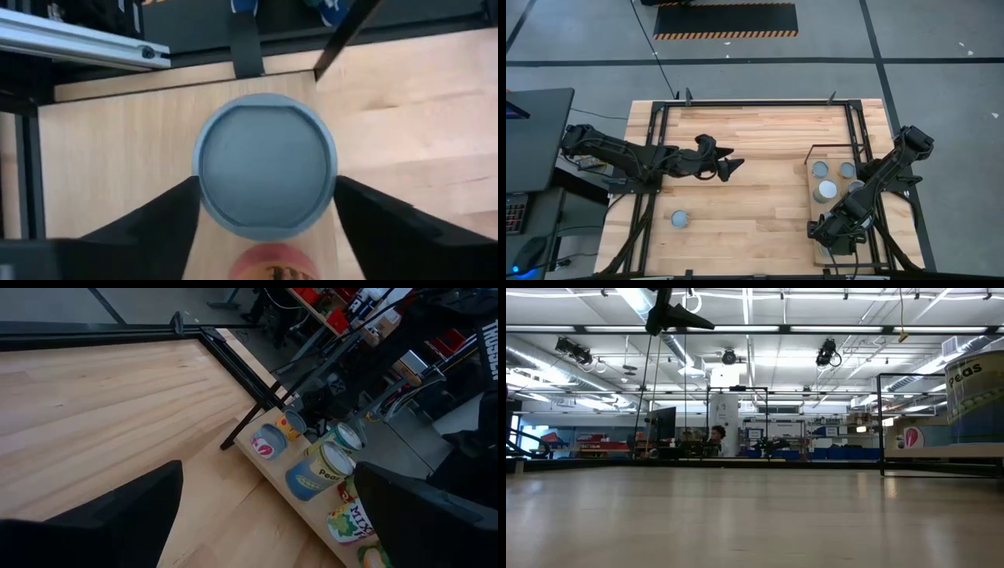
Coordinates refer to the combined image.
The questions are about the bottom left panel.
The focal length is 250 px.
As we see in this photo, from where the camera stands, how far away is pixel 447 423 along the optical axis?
4.551m

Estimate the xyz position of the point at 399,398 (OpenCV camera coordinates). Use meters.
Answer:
(1.739, -0.380, 2.936)

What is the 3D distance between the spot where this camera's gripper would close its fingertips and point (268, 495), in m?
0.388

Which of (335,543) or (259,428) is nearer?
(335,543)

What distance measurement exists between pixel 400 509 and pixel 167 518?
0.258 ft

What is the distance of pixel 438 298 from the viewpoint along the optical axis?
0.405 metres

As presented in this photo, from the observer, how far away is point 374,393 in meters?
2.887

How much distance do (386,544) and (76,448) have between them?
37.0 cm

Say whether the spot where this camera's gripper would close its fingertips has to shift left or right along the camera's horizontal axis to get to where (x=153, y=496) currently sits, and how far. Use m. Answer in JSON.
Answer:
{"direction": "left", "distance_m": 0.041}

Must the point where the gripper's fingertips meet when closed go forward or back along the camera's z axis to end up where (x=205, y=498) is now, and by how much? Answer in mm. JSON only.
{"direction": "forward", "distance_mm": 289}

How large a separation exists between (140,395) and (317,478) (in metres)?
0.341

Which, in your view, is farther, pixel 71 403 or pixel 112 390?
pixel 112 390

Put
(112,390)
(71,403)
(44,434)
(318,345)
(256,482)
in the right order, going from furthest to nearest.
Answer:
(318,345) → (256,482) → (112,390) → (71,403) → (44,434)

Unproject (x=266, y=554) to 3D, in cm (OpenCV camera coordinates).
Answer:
(2.5, 19.8, 40.0)

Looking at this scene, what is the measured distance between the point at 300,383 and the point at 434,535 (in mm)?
527

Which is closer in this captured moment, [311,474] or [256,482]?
[311,474]

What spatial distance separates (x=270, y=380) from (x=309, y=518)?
467mm

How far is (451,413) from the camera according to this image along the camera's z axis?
450.7 centimetres

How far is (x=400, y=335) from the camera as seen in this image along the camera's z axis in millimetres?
462

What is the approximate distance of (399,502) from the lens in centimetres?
8.0

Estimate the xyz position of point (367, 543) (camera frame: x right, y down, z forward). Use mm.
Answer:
(225, 216, 481)

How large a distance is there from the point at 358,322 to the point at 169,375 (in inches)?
91.15

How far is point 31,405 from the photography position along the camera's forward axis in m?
0.330

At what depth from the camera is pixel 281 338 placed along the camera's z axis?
11.161ft

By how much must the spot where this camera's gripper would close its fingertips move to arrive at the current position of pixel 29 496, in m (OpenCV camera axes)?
(-0.251, 0.053, 0.162)

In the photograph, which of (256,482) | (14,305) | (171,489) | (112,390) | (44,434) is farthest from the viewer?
(14,305)

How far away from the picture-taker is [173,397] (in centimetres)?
49.7
